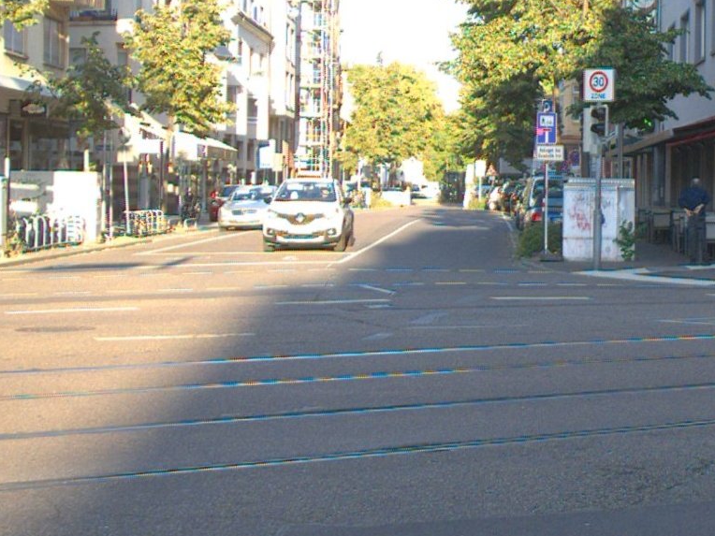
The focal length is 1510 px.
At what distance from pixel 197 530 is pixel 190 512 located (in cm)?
43

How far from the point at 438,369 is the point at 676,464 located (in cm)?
440

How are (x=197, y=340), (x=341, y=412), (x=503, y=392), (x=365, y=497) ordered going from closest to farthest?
(x=365, y=497) < (x=341, y=412) < (x=503, y=392) < (x=197, y=340)

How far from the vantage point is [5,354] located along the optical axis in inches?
532

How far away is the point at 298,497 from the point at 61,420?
2.84 metres

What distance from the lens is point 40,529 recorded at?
664 cm

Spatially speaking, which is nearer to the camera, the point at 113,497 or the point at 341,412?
the point at 113,497

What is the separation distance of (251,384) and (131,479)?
3601 mm

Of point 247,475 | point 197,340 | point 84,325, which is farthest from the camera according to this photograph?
point 84,325

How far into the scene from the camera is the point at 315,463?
8.24 meters

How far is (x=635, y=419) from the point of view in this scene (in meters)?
9.66

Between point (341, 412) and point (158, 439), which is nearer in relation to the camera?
point (158, 439)

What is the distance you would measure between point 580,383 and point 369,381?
1581 mm

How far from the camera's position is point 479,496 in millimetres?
7298

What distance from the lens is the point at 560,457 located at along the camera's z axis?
827 centimetres

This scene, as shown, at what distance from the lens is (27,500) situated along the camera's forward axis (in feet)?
24.2

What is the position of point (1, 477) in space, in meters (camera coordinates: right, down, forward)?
(-1.75, 0.99, 7.97)

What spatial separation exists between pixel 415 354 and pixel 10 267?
16.9 metres

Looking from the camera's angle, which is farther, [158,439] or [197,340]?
[197,340]

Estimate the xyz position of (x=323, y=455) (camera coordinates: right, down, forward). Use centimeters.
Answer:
(-18, 97, 843)

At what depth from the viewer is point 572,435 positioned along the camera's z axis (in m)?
9.03

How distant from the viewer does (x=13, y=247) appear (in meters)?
31.2

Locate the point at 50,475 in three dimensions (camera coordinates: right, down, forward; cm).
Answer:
(-152, 99, 798)
